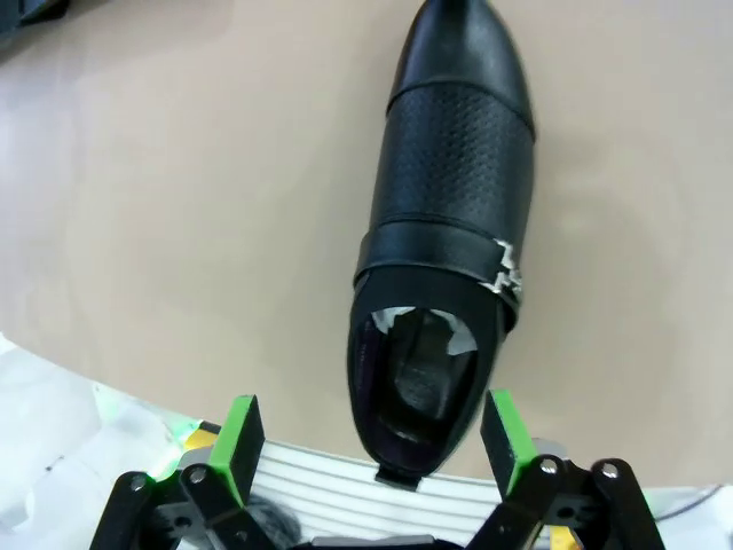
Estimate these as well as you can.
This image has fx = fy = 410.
When you look at this photo, can you tell me which of the two, pixel (436, 21) or pixel (505, 383), is positioned farther away from the camera that took it?
1. pixel (436, 21)
2. pixel (505, 383)
2. pixel (505, 383)
Not the pixel distance, the real one: how far is pixel (258, 493) from pixel (175, 427)?
1. 13 inches
2. 3 inches
3. 6 inches
4. 1 inch
3. 6 inches
Work out how far pixel (294, 526) is from the camera's viewpoint.
1. 21 inches
2. 68 inches
3. 31 inches
4. 46 inches
1. 21 inches
Which is at a greater distance from the camera, pixel (324, 374) or pixel (175, 427)?
1. pixel (324, 374)
2. pixel (175, 427)
2. pixel (175, 427)
Depth of pixel (258, 493) from the viewer?
1. 44 inches
2. 22 inches
2. 22 inches
